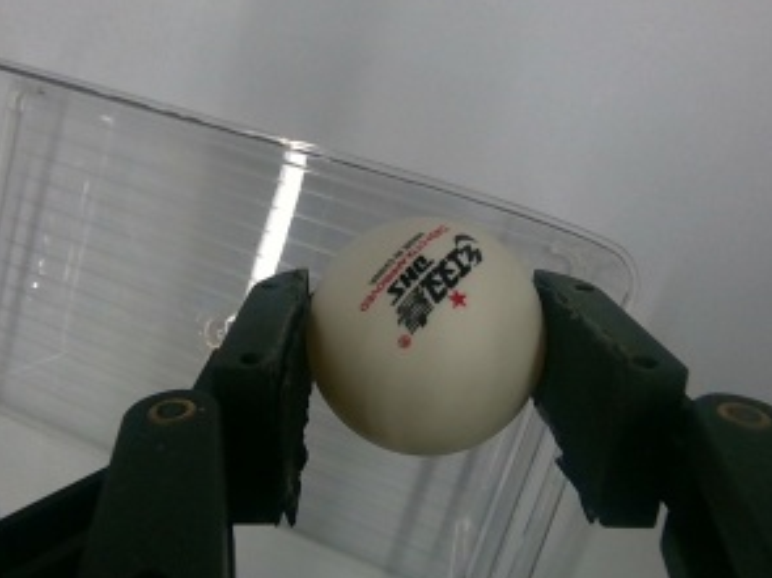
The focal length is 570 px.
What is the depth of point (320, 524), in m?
0.24
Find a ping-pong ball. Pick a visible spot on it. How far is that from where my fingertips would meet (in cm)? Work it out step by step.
Where the fingertips would meet: at (420, 317), depth: about 11.4 cm
Ping-pong ball: at (427, 333), depth: about 7.1 cm
Forward = object depth - fingertip depth = 7.1 - 11.4 = -4.3 cm
Right of the fingertips: about -0.3 cm
Down from the fingertips: about -0.1 cm
Straight-line distance = sqrt(forward^2 + right^2 + down^2) = sqrt((-4.3)^2 + (-0.3)^2 + (-0.1)^2) = 4.3 cm
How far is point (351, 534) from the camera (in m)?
0.24
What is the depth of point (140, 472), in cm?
5.8
